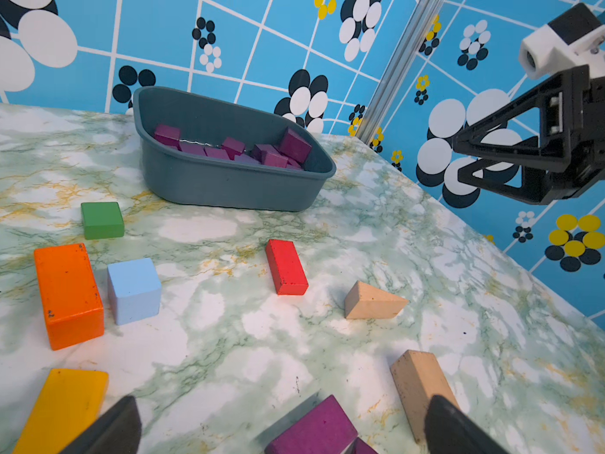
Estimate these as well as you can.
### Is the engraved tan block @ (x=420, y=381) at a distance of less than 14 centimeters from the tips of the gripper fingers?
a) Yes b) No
b

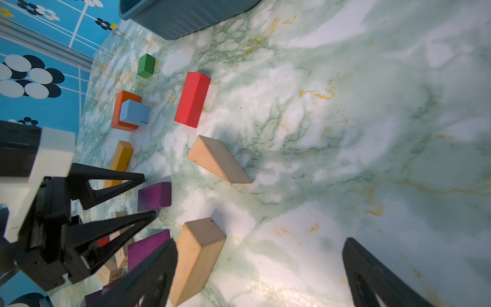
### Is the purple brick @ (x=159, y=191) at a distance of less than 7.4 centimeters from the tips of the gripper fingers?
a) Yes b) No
b

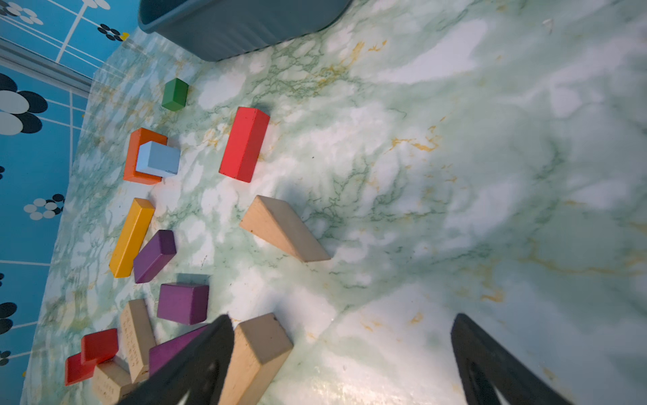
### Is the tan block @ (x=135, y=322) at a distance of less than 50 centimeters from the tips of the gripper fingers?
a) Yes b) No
a

